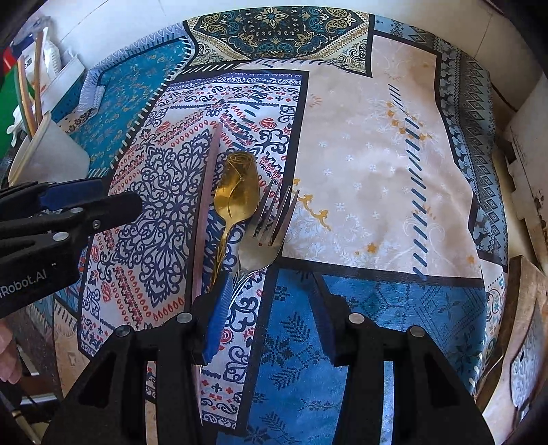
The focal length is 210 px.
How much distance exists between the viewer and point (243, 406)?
0.332ft

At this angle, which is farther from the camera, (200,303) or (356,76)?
(356,76)

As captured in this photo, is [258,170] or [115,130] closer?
[258,170]

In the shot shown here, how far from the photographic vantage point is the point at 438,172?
13.2 centimetres

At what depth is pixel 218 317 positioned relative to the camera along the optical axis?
8.4 centimetres

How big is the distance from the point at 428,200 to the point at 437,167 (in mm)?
38

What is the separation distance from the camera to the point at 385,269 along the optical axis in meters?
0.119

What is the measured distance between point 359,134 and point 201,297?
0.160m

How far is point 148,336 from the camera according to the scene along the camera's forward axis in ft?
0.209

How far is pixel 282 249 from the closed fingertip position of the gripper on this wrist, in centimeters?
2.4

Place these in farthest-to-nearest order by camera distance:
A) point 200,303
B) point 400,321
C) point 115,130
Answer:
point 115,130 > point 400,321 > point 200,303

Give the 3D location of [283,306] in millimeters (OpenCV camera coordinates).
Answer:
(9, 49, 121)

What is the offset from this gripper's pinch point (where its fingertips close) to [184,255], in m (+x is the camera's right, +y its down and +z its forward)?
(-0.058, -0.016, 0.006)

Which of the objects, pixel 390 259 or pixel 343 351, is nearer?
pixel 343 351

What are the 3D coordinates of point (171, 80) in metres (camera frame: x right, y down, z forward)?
(-0.125, -0.188, 0.205)

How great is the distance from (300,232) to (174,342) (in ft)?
0.316

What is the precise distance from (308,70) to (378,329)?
23.2 cm

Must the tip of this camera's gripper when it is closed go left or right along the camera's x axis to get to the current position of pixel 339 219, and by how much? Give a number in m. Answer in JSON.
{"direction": "right", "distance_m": 0.046}

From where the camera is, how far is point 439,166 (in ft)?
0.437

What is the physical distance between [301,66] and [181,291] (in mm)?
239

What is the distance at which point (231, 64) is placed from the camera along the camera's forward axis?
0.654ft

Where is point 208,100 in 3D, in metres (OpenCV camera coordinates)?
(-0.061, -0.127, 0.181)

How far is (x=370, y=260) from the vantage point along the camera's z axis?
0.123m

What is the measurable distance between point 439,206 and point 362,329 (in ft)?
0.419

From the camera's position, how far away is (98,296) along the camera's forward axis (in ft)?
0.433

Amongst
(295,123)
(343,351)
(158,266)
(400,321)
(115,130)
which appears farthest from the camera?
(115,130)

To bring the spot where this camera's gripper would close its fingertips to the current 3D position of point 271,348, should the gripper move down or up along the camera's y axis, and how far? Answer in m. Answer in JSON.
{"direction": "down", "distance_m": 0.038}
